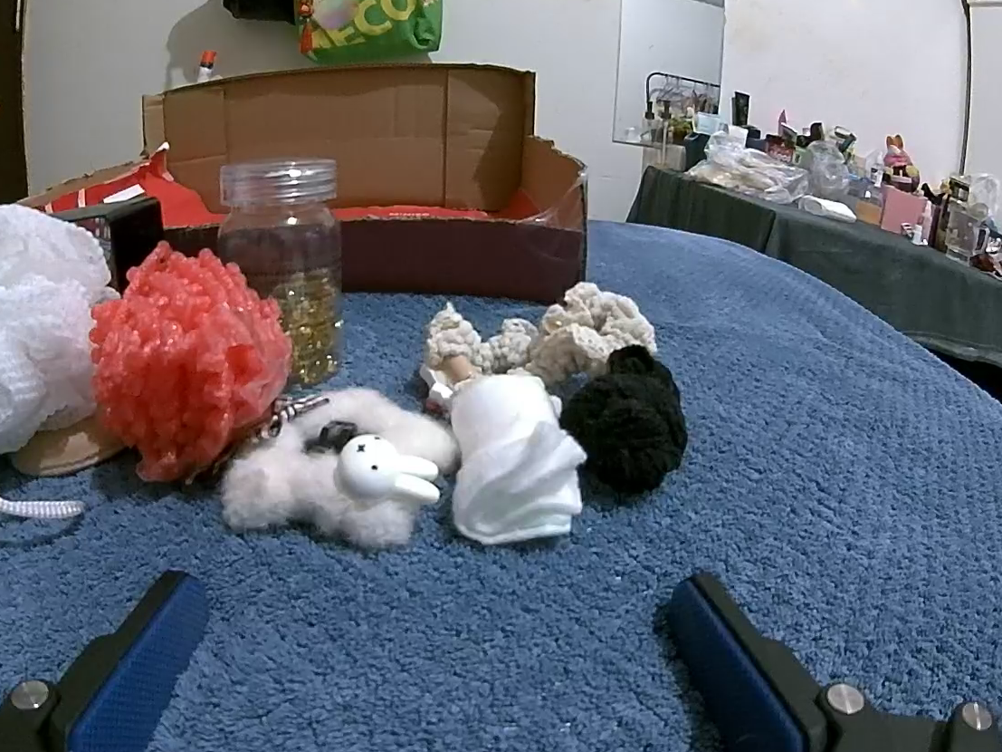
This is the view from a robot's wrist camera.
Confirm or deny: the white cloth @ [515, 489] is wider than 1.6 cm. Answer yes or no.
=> Yes.
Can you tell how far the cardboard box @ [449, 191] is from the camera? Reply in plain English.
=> Looking through the camera, the cardboard box @ [449, 191] is about 47.9 cm away.
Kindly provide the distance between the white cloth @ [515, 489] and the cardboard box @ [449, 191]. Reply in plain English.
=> The cardboard box @ [449, 191] lies at a distance from the white cloth @ [515, 489] of about 42.6 cm.
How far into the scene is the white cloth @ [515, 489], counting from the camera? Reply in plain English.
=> The white cloth @ [515, 489] sits 11.7 cm from the camera.
